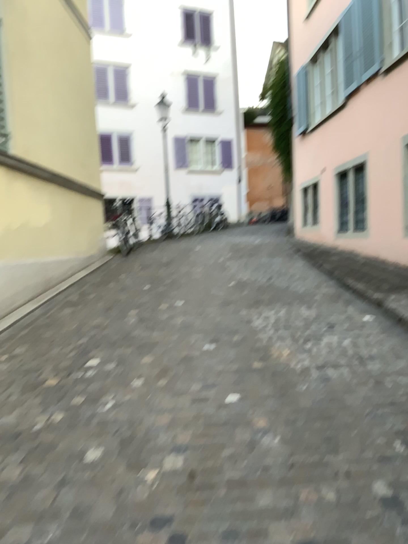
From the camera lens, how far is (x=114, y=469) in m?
2.19

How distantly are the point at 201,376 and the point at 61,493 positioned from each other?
1.38 m

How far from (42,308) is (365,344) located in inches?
127

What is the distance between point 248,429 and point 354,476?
611mm

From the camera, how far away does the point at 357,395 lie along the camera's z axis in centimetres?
289

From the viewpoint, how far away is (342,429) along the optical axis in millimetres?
2523

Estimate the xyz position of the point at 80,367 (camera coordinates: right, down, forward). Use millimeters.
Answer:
(-912, 757, 3398)

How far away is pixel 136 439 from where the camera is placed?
244 cm

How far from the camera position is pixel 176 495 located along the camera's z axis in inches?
78.6

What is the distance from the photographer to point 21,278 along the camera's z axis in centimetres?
475

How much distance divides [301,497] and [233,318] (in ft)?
8.95

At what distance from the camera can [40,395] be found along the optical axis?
2994 mm

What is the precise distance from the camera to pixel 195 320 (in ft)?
15.0

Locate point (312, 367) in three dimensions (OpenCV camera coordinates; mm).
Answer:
(814, 757, 3396)

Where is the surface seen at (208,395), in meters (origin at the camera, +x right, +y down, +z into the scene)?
(0.03, 0.84, 2.95)

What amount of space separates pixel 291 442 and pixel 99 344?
6.63 feet

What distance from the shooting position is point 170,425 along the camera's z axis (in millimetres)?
2576

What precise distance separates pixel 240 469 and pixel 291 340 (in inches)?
77.2
